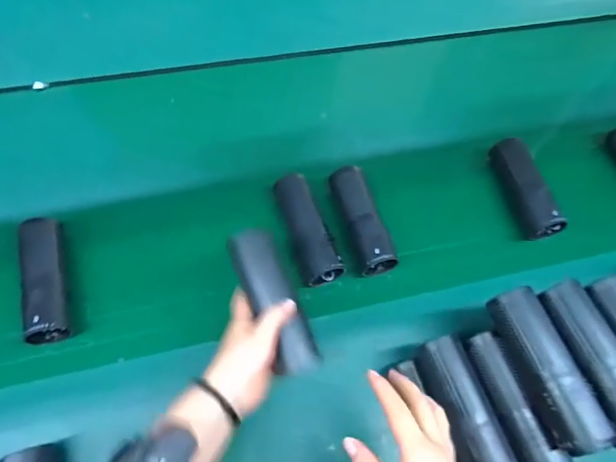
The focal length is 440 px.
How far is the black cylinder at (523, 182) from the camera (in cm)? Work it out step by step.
Opposite edges: (502, 139), (548, 236)
True span ≈ 17.2 cm
Span in pixels = √((548 - 502)² + (236 - 139)²) = 107 px
Depth = focal length · true span / span in pixels = 440 · 17.2 / 107 = 70.7 cm
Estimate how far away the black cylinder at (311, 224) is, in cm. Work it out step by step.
Opposite edges: (284, 175), (327, 282)
True span ≈ 16.9 cm
Span in pixels = √((327 - 284)² + (282 - 175)²) = 115 px
Depth = focal length · true span / span in pixels = 440 · 16.9 / 115 = 64.7 cm
